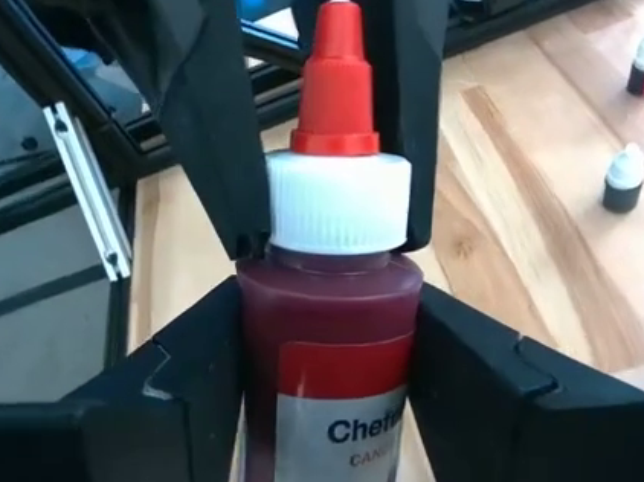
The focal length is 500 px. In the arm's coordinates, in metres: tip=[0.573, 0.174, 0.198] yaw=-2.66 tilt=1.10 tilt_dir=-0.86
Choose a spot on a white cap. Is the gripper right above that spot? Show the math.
White cap: at (289, 218)
Going straight down, the gripper lands at: (332, 303)
Gap right in the image ≈ 0.005 m, after correcting for the viewing angle (in raw pixels, the point is left of the landing spot)
Gap up in the image ≈ -0.004 m
Image right, in the arm's axes = (cos(yaw), sin(yaw)) = (cos(-2.66), sin(-2.66)) = (-0.886, -0.463)
Image up, in the arm's axes = (-sin(yaw), cos(yaw)) = (0.463, -0.886)
Move = gap right × image right + gap up × image up = 0.005 × (-0.886, -0.463) + (-0.004) × (0.463, -0.886) = (-0.006, 0.001) m
Goal = tip + move = (0.573, 0.174) + (-0.006, 0.001) = (0.567, 0.175) m
Length of the move = √((-0.006)² + 0.001²) = 0.006 m
Lined up (within 0.02 m)? 0.006 < 0.02, so yes
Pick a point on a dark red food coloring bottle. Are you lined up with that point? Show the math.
Dark red food coloring bottle: at (330, 325)
Going straight down, the gripper lands at: (332, 303)
Gap right in the image ≈ 0.007 m
Gap up in the image ≈ -0.017 m
Image right, in the arm's axes = (cos(yaw), sin(yaw)) = (cos(-2.66), sin(-2.66)) = (-0.886, -0.463)
Image up, in the arm's axes = (-sin(yaw), cos(yaw)) = (0.463, -0.886)
Move = gap right × image right + gap up × image up = 0.007 × (-0.886, -0.463) + (-0.017) × (0.463, -0.886) = (-0.014, 0.012) m
Goal = tip + move = (0.573, 0.174) + (-0.014, 0.012) = (0.559, 0.186) m
Length of the move = √((-0.014)² + 0.012²) = 0.018 m
Lined up (within 0.02 m)? 0.018 < 0.02, so yes
